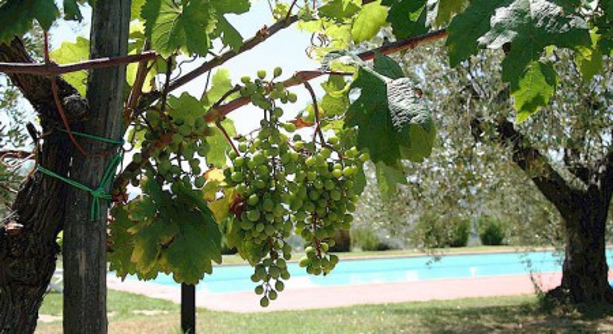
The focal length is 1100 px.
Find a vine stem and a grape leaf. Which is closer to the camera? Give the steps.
Vine stem: pixel (288, 83), depth ≈ 121.6 cm
Grape leaf: pixel (390, 119), depth ≈ 106.0 cm
Compare the depths: 106.0 < 121.6
Answer: grape leaf
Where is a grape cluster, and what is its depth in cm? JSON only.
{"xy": [289, 190], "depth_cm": 118.9}
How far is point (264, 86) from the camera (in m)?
1.195
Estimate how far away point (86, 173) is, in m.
1.184
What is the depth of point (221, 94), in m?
1.438
